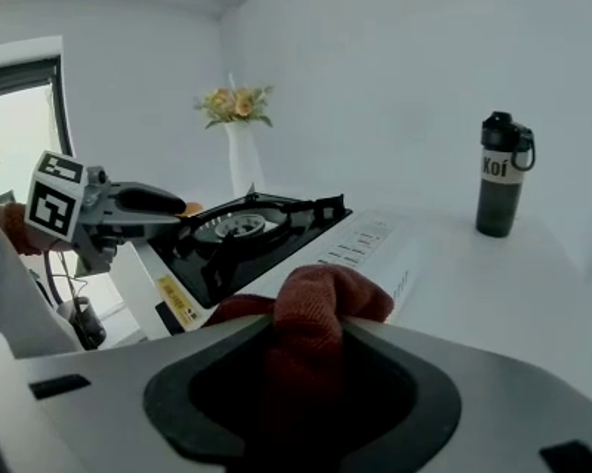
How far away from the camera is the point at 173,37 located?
100.1cm

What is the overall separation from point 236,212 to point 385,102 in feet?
2.956

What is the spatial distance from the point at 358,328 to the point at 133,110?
1535mm

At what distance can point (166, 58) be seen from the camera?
1.028m

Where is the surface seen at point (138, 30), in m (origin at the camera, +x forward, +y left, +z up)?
(0.825, 0.960, 1.182)

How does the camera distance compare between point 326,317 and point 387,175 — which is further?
point 387,175

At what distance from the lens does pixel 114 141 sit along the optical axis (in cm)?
98.4

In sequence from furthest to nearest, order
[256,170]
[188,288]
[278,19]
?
[278,19]
[256,170]
[188,288]

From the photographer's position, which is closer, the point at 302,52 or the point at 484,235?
the point at 484,235

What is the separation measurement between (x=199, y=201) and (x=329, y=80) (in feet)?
2.840

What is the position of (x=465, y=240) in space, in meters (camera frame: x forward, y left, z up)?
(0.338, -0.298, -0.014)

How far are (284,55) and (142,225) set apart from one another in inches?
50.83

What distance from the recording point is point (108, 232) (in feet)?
0.732

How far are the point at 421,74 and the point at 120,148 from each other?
5.157 ft

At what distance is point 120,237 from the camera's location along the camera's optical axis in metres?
0.235

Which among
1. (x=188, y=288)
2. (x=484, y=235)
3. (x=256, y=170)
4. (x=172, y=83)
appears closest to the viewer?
(x=188, y=288)

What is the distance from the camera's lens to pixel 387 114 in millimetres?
871

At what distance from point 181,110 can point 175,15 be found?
0.672 metres

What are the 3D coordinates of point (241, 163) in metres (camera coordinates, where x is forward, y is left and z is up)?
(0.600, 0.155, 0.205)

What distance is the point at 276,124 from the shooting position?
1.292 m

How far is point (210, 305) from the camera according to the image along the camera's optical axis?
16.5cm

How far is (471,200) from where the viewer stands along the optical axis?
2.625 feet
